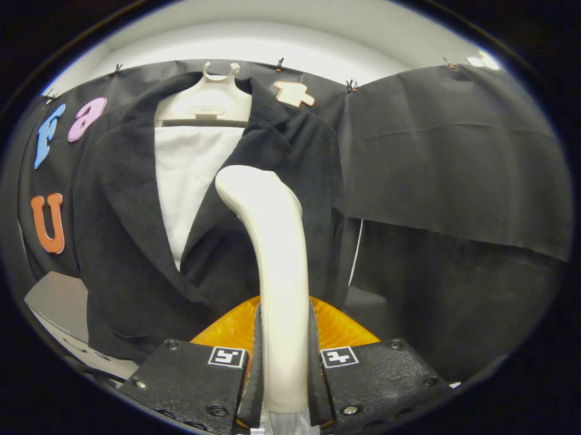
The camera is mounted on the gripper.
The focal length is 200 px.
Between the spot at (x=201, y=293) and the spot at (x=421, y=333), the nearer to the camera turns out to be the spot at (x=201, y=293).
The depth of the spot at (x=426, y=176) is 46.4 cm.
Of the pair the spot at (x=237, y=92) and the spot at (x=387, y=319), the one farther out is the spot at (x=387, y=319).
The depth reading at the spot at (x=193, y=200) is 19.3 cm.
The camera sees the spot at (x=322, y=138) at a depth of 25.3 cm.
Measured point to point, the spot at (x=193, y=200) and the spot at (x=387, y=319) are 87.6 cm apart.
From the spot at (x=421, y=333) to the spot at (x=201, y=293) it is 77.1 cm.
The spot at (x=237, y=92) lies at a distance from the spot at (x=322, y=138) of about 15.0 cm.
